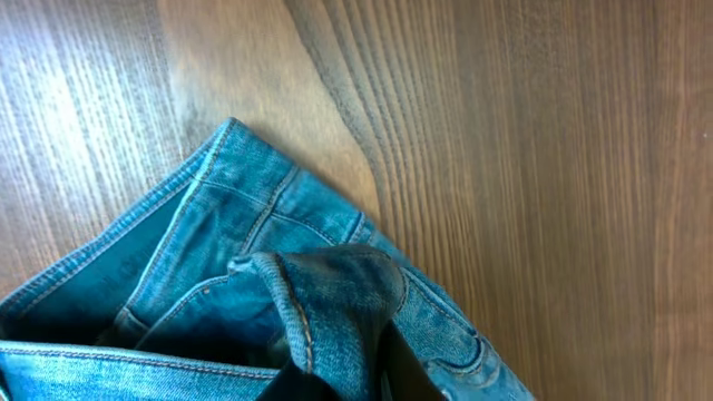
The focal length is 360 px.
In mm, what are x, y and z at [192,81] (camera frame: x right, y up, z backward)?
(-84, 61, -182)

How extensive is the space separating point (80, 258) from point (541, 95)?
26.0 cm

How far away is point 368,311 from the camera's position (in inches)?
3.24

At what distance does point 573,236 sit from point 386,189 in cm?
11.7

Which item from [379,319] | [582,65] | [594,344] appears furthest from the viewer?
[594,344]

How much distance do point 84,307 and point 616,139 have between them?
1.001 ft

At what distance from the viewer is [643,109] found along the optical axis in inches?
8.23

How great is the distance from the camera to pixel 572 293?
21.9 centimetres

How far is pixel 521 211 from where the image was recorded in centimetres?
20.9

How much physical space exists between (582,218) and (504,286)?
2.43 inches

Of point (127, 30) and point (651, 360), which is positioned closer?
point (127, 30)

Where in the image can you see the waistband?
(324,301)

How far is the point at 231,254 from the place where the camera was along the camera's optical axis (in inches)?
7.33

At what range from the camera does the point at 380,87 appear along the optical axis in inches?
7.55

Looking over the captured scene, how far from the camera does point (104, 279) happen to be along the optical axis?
0.596 ft

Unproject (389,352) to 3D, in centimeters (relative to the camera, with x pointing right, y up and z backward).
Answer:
(0.6, -3.0, -7.1)

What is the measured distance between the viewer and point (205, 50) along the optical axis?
0.593 ft

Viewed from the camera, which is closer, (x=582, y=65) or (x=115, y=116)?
(x=115, y=116)
